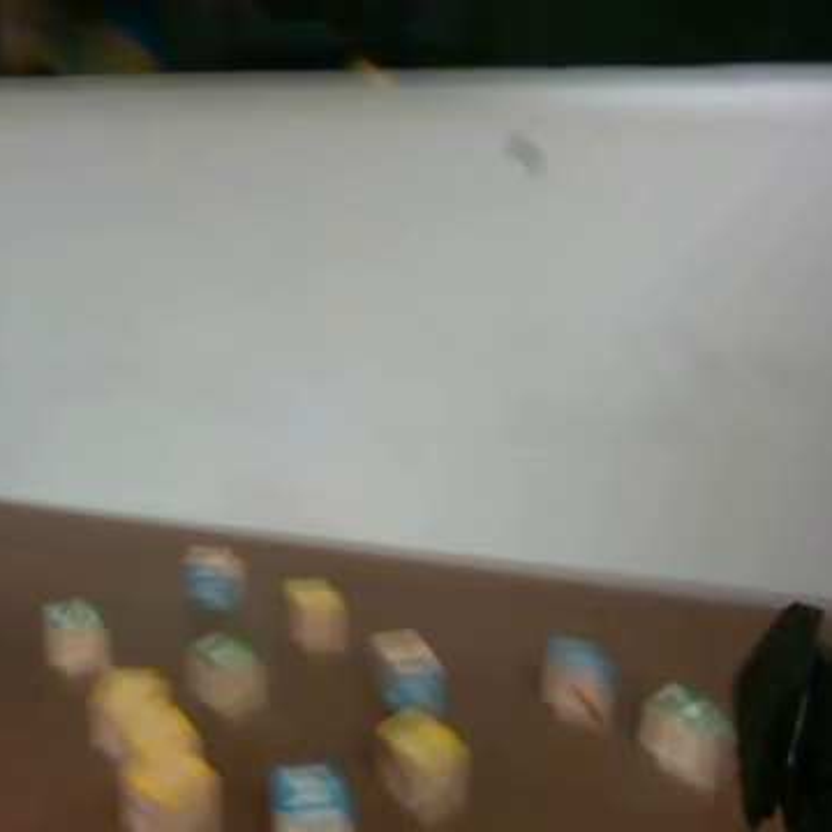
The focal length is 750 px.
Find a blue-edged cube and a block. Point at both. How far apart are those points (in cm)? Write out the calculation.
Blue-edged cube: at (308, 786), depth: about 34.7 cm
Block: at (682, 724), depth: about 40.2 cm
Offset in the image plane: about 20.1 cm
Depth offset = 40.2 - 34.7 = 5.5 cm
Straight-line distance = sqrt(offset in the image plane^2 + depth offset^2) = sqrt(20.1^2 + 5.5^2) = 20.8 cm
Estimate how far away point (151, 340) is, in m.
0.662
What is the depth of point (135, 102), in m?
0.607
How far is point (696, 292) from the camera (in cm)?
54.9
